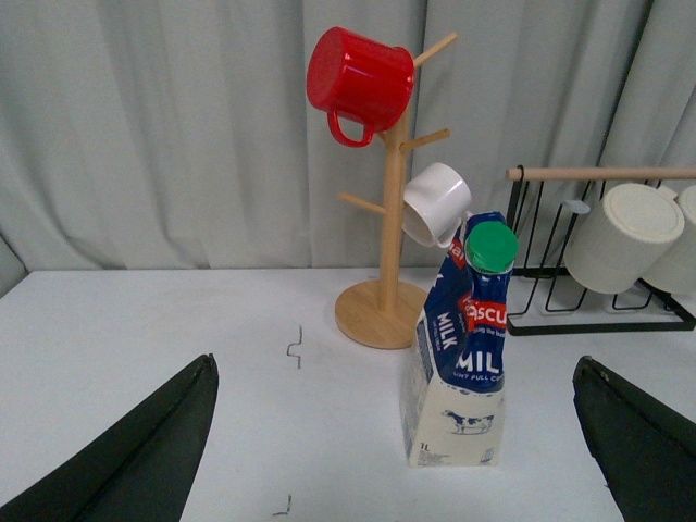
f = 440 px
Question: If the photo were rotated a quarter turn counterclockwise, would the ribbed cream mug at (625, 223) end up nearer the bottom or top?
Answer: top

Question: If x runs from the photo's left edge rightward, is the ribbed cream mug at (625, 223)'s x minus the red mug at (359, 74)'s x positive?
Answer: yes

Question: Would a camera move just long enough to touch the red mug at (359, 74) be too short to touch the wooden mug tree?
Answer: yes

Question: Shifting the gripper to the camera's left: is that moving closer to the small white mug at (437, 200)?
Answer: no

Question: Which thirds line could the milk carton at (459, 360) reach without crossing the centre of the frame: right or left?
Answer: right

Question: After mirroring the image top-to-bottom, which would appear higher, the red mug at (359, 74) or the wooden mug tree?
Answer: the wooden mug tree

